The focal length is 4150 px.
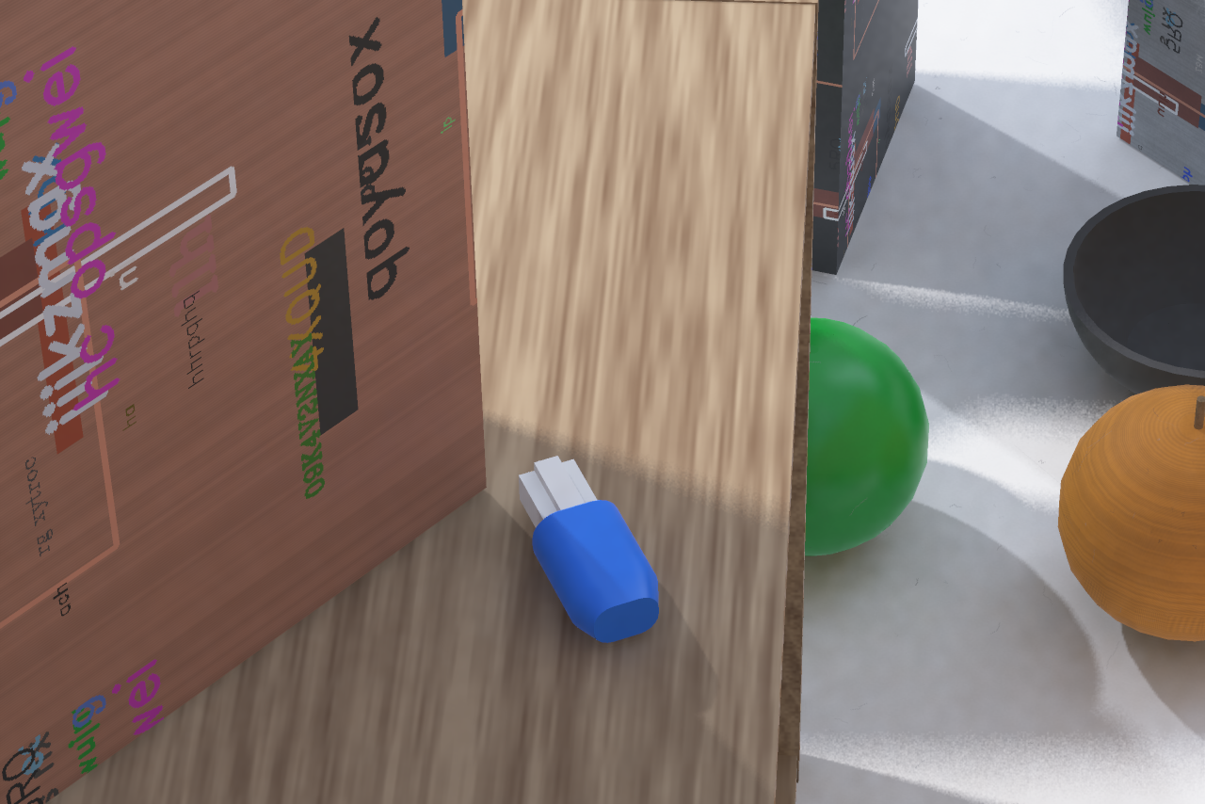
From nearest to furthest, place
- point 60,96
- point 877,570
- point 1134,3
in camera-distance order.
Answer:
1. point 60,96
2. point 877,570
3. point 1134,3

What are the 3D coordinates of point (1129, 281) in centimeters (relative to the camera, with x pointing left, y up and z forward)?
(-15.8, 3.6, 124.1)

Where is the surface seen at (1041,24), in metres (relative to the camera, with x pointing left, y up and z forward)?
(-0.143, 0.123, 1.349)

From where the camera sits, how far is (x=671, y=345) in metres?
0.851

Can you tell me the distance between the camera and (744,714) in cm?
77.7

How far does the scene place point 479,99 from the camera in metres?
0.910

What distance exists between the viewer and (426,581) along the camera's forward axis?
2.636 ft

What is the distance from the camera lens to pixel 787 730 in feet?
3.609

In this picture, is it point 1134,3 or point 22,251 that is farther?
point 1134,3

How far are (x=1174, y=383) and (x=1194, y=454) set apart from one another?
0.246ft

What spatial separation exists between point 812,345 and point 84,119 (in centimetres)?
48.7

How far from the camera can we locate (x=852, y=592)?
1.166 m

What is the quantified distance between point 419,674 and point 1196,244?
0.516 meters

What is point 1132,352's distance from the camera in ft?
3.893

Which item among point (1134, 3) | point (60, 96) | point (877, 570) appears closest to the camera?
point (60, 96)

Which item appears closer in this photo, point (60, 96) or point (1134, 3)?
point (60, 96)

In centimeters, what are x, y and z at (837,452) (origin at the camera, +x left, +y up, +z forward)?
(-6.4, -1.4, 113.1)

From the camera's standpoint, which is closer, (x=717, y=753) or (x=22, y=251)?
(x=22, y=251)

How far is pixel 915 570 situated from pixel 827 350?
7.4cm

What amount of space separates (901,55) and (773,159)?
410 mm

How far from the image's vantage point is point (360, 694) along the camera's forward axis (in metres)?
0.782

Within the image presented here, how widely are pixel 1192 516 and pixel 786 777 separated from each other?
0.129 meters

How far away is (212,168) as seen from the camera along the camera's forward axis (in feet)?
2.322
